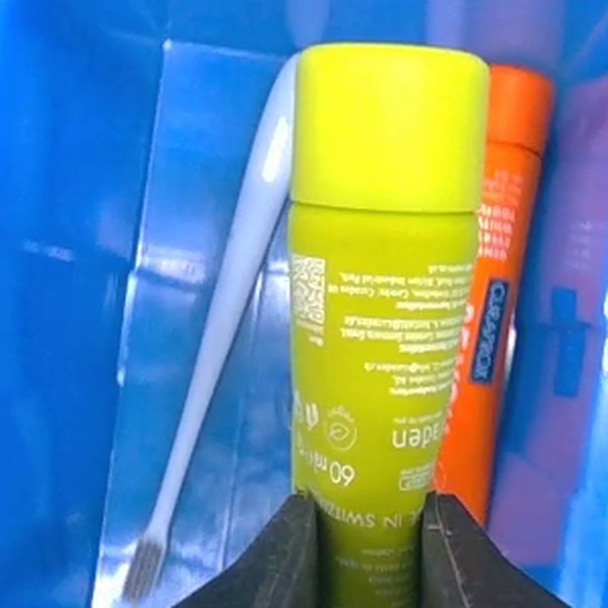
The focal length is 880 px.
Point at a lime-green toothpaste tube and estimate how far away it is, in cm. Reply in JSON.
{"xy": [390, 98], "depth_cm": 11.6}
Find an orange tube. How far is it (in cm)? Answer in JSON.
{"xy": [521, 92], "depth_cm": 25.6}
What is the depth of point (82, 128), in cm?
22.8
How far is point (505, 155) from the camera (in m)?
0.26
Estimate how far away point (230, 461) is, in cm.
29.2
